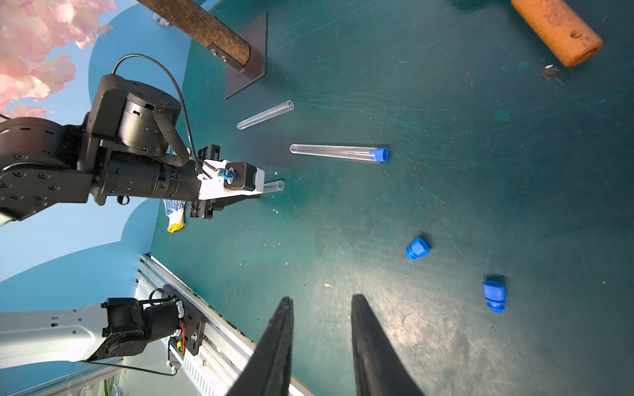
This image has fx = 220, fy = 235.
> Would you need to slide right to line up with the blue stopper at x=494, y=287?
Yes.
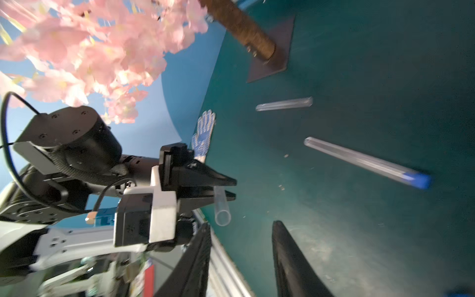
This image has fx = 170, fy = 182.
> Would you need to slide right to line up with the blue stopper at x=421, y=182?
Yes.
